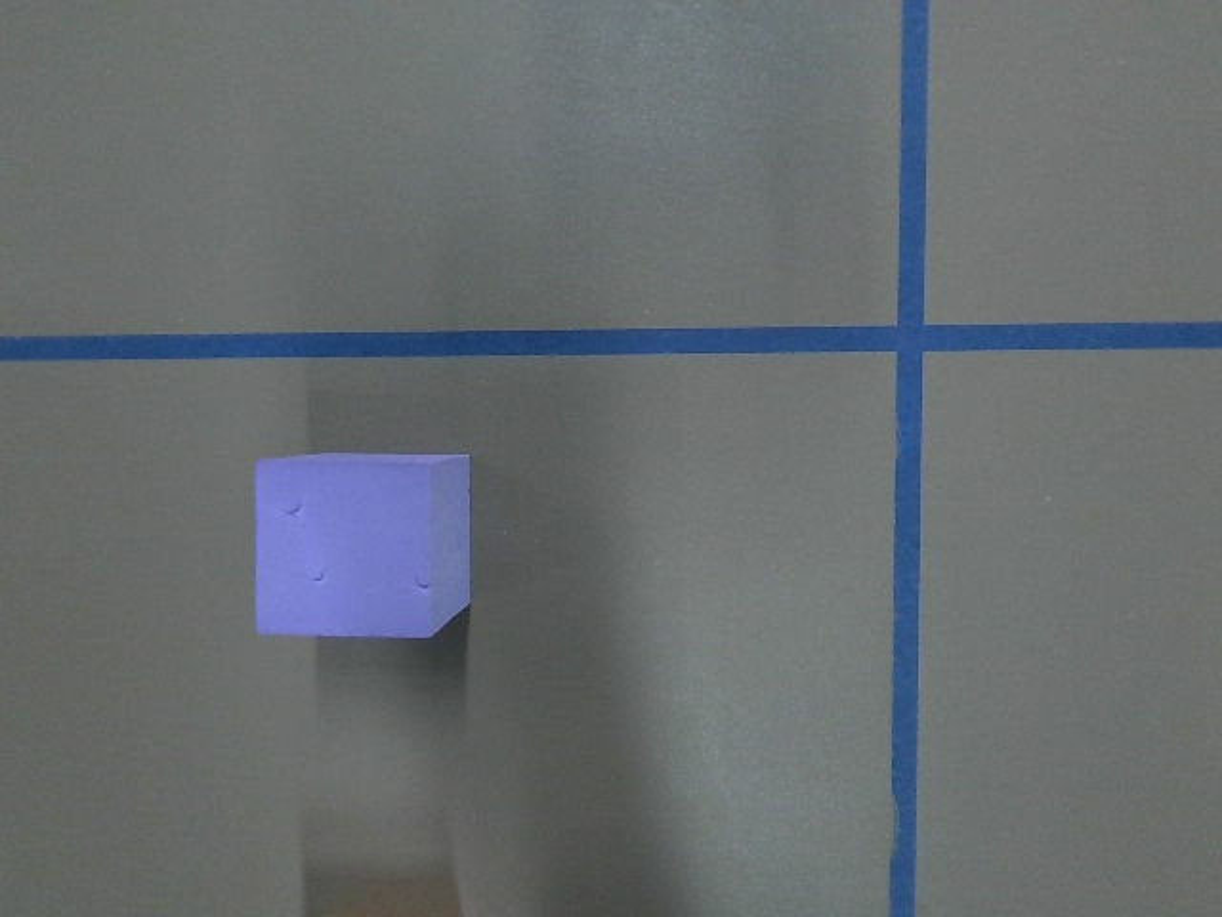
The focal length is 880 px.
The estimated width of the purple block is 79 mm.
